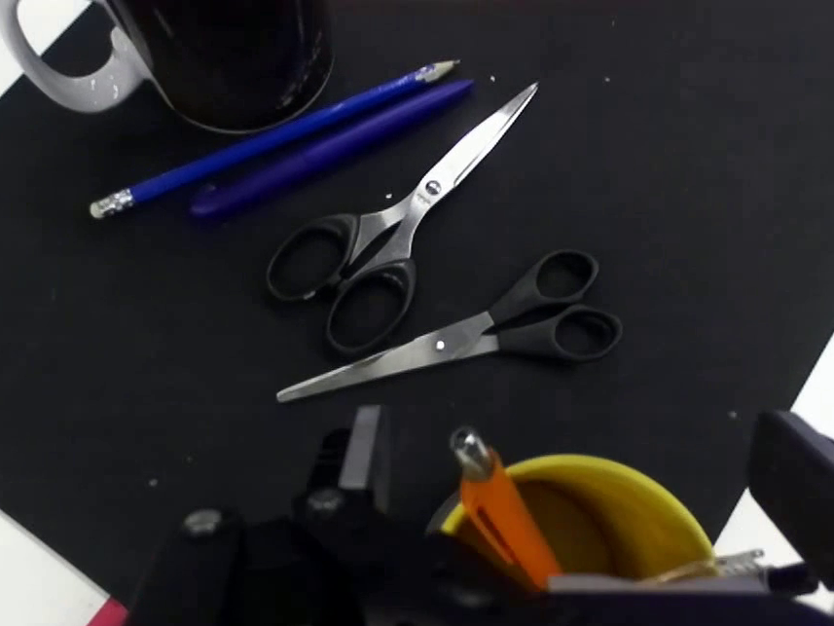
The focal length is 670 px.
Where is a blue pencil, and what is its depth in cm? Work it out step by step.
Position in the image: (427, 74)
Edges: (90, 213), (457, 63)
Size in pixels = sqrt((457 - 90)^2 + (213 - 63)^2) = 396 px
Actual size: about 17.7 cm
Distance = focal length * actual size / size in pixels = 670 * 17.7 / 396 = 29.9 cm
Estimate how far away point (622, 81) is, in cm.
31.8
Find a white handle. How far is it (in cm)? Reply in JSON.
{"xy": [90, 93], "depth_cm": 28.2}
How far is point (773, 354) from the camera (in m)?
0.291
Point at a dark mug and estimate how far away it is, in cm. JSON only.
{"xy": [233, 56], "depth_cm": 25.8}
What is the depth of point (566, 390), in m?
0.282
